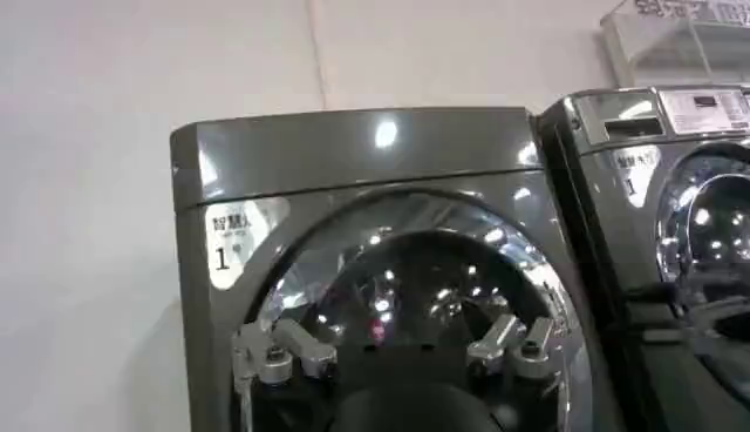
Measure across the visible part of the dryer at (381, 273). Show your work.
Physical size ≈ 63.9 cm
Edges: (181, 281), (573, 267)
Size in pixels = sqrt((573 - 181)^2 + (281 - 267)^2) = 392 px
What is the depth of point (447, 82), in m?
1.60
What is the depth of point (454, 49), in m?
1.67
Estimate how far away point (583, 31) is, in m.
1.98
